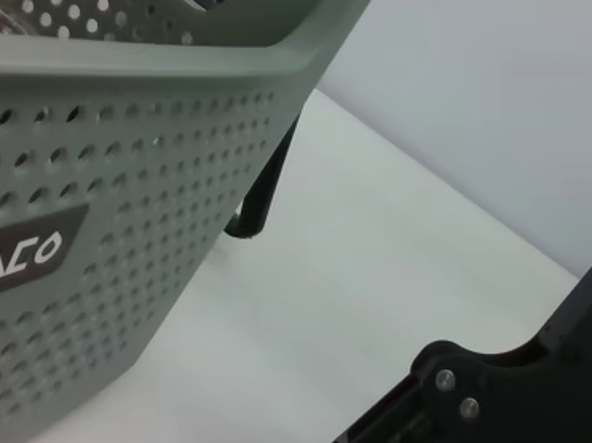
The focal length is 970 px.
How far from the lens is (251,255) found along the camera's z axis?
0.55 meters

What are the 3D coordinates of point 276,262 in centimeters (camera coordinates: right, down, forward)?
(-1.1, 2.3, 55.8)

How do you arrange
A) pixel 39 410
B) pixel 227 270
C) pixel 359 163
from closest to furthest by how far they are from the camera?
1. pixel 39 410
2. pixel 227 270
3. pixel 359 163

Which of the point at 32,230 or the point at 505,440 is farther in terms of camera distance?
the point at 505,440

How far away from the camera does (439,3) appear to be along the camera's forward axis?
91.4 centimetres

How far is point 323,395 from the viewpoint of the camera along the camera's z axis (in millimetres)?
457

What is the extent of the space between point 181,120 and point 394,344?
325mm

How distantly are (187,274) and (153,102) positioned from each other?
5.09 inches

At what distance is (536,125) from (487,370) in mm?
674

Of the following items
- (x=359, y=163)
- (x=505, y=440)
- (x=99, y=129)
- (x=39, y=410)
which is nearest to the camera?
(x=99, y=129)

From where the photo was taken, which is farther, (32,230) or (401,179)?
(401,179)

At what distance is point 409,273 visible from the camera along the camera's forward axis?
25.98 inches

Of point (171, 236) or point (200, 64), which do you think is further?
point (171, 236)

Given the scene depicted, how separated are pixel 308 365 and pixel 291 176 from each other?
247 mm

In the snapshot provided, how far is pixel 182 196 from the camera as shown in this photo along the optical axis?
28.7 cm

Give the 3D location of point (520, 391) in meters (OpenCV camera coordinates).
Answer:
(0.059, 0.045, 0.254)

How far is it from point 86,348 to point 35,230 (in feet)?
0.29

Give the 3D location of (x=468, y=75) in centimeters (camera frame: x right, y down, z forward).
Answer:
(16.1, -13.7, 91.5)

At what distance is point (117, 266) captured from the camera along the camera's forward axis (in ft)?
0.91

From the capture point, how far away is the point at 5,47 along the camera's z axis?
0.539ft

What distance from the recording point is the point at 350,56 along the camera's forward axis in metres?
0.96

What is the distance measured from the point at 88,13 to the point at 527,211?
595mm

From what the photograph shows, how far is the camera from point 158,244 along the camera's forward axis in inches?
11.67
